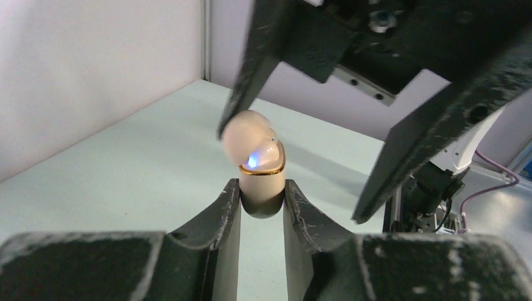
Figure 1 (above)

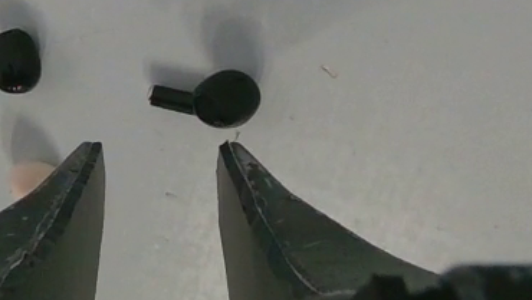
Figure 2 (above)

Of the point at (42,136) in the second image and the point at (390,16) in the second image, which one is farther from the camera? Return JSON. {"estimate": "point at (42,136) in the second image"}
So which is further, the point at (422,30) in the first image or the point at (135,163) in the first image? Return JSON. {"estimate": "point at (135,163) in the first image"}
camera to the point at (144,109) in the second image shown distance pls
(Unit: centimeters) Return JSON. {"estimate_cm": 17.5}
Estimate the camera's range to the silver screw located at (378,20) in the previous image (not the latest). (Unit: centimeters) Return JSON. {"estimate_cm": 15.0}
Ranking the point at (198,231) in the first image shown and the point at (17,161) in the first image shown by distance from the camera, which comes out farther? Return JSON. {"estimate": "point at (17,161) in the first image shown"}
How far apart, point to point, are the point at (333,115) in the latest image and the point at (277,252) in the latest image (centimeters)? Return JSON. {"estimate_cm": 8.5}
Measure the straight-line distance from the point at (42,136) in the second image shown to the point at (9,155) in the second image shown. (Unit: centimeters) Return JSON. {"estimate_cm": 1.7}
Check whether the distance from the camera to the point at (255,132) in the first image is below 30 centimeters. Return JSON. {"estimate": true}
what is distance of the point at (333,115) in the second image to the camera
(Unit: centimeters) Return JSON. {"estimate_cm": 16.6}
